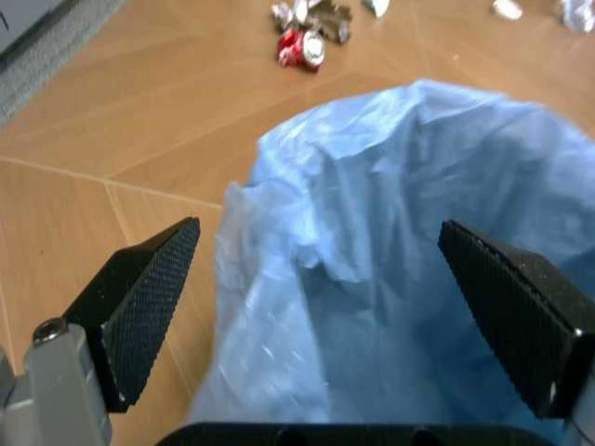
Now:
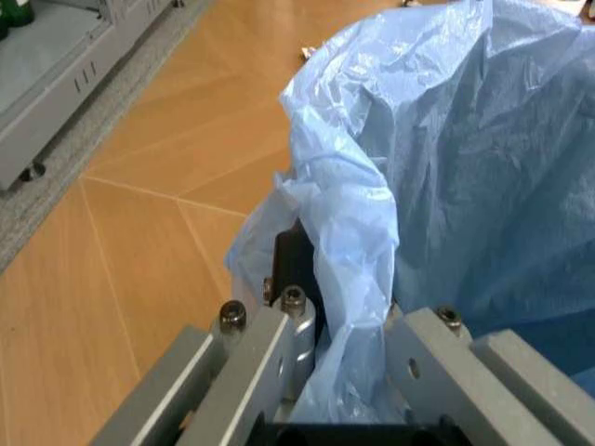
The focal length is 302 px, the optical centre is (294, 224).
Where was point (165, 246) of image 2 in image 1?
[82, 240]
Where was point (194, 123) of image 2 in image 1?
[137, 89]
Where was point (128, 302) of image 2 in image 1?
[23, 316]
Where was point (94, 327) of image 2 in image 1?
out of view
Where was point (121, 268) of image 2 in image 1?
[19, 270]
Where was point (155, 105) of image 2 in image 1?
[91, 69]
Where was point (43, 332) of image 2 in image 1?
out of view
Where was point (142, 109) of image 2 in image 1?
[74, 73]
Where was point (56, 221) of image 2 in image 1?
out of view
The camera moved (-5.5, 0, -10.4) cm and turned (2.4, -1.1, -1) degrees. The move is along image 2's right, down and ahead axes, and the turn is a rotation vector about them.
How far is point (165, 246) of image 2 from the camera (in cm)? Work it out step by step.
In image 1: (82, 240)
Lens distortion: small
Corrected for the turn = (82, 240) rotated by (-2.4, 1.1, 1) degrees = (90, 249)
Disparity in x = 90 - 165 = -75 px
Pixels from centre = 90 - 294 = -204 px
Depth = (focal length × move right - pixels from centre × move ahead) / disparity = (302 × (-5.5) - (-204) × (-10.4)) / (-75) = (-1661 - 2121.6) / (-75) = -3782.6 / (-75) = 50.4 cm
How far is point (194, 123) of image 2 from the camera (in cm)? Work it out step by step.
In image 1: (137, 89)
Lens distortion: small, but non-square pixels can throw off triangulation
Depth by eye ≈ 68.0 cm
